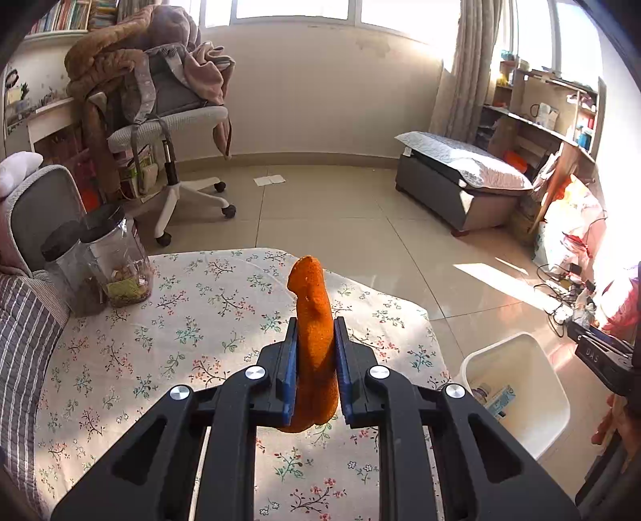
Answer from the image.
how far apart the flower-print tablecloth located at x=168, y=341 and pixel x=357, y=471
In metres, please. Leave out the unit.
0.307

How far is pixel x=167, y=216 from where the picture was taken (metres)? Leave out the unit.
0.923

how far away is the flower-print tablecloth located at x=168, y=341 from the camera in this shot
In metres, please. Leave out the unit.
0.308

I wonder if pixel x=129, y=359 is further away from the camera than pixel x=410, y=108. (yes/no)
no

For my depth test, please say which of pixel x=357, y=471 and pixel x=210, y=126 is the farther object.
pixel x=210, y=126

how far is it pixel x=410, y=108 to pixel x=167, y=216
In metres, please. Leave out the unit.
1.704

How far would I have to move to get from pixel x=210, y=126 to pixel x=129, y=359 in a straight line (metres)? Leave out the unit.
0.851

From the camera, how far is pixel x=236, y=352 (metres)? Leave out the unit.
0.308

